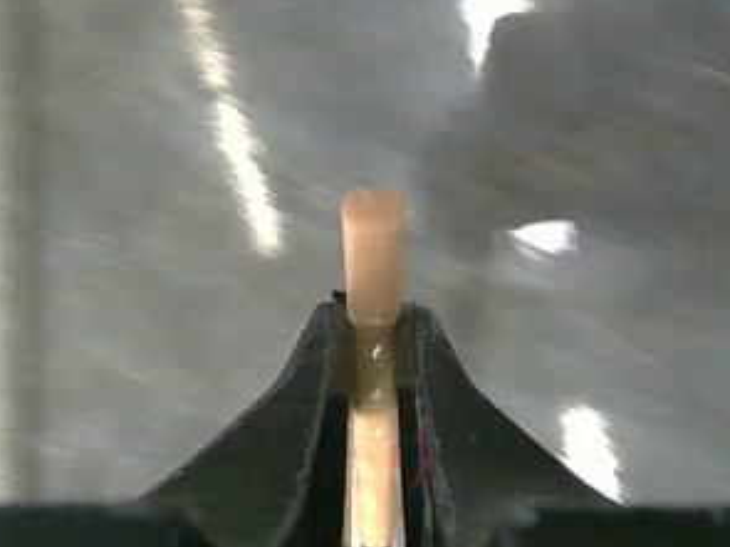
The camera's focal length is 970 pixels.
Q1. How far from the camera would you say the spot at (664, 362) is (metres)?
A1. 0.161m

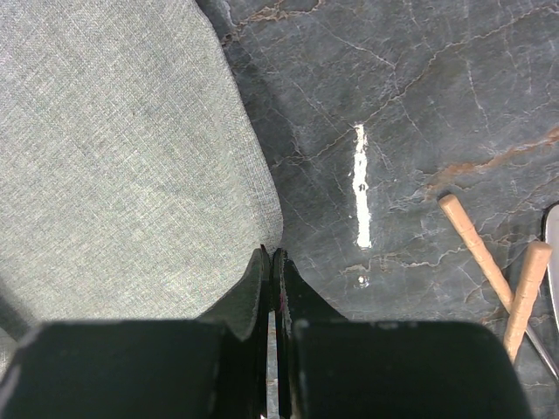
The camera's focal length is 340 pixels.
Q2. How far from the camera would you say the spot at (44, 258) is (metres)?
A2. 0.200m

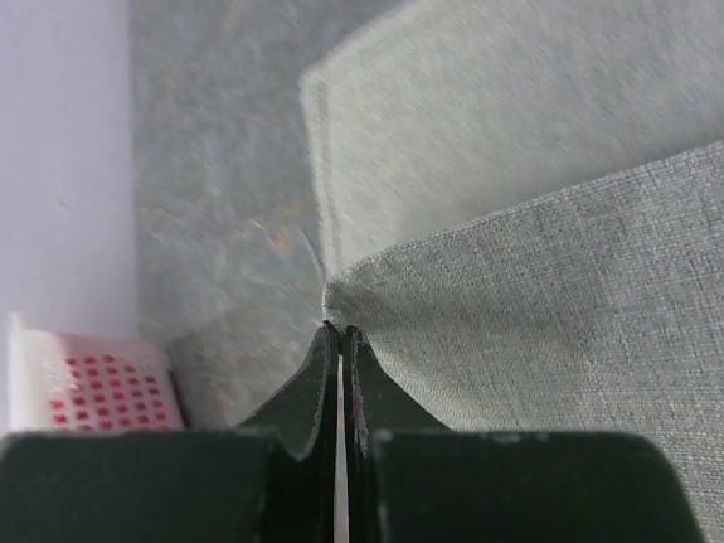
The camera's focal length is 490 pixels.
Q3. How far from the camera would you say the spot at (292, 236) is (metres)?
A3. 0.247m

